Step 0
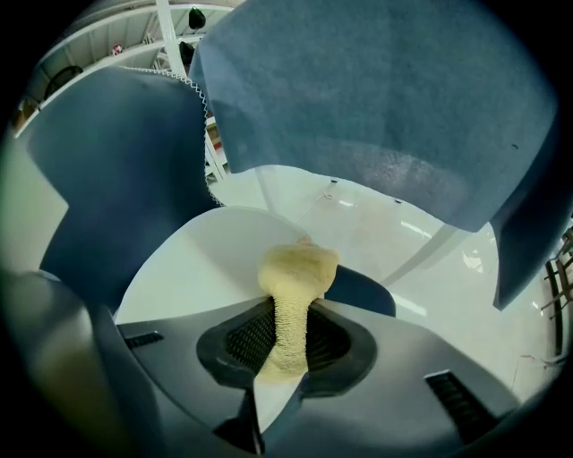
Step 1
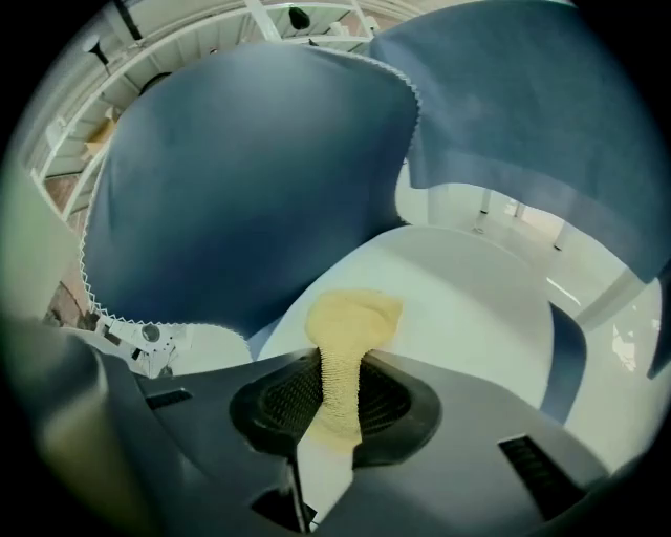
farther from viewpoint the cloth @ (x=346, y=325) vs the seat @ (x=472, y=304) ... seat
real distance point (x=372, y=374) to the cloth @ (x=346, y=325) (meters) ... 0.04
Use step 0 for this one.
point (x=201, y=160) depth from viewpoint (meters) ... 0.21
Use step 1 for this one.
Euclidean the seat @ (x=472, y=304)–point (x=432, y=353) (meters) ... 0.07
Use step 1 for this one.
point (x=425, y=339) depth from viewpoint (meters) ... 0.14
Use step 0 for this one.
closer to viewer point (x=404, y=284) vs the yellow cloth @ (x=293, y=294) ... yellow cloth @ (x=293, y=294)
